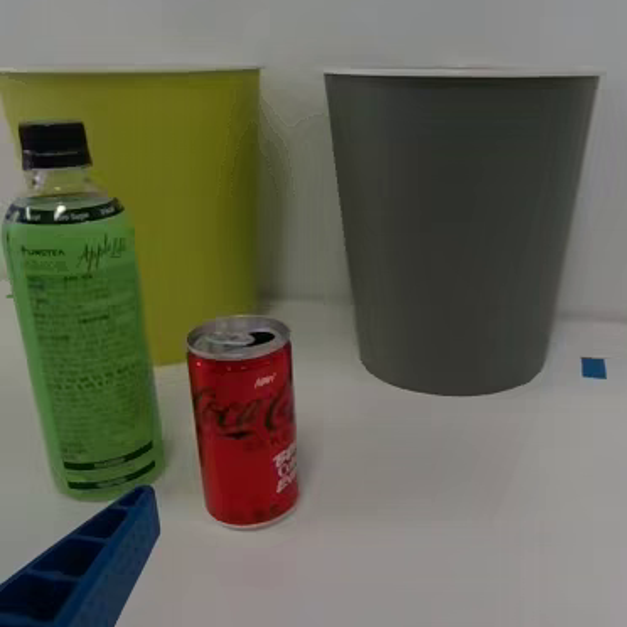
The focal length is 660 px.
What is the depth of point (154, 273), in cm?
50.1
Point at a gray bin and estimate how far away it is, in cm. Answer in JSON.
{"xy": [457, 228], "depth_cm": 44.1}
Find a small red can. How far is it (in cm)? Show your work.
Pixel: (246, 427)
Endpoints: (236, 318), (255, 526)
Size in the image = √((255 − 236)² + (526 − 318)²) = 209 px
True size ≈ 11.1 cm
Distance from the camera = focal length × true size / size in the image = 660 × 11.1 / 209 = 35.1 cm
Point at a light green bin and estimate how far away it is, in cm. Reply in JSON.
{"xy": [177, 206], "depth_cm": 49.1}
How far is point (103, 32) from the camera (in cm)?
61.3
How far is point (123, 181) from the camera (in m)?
0.465
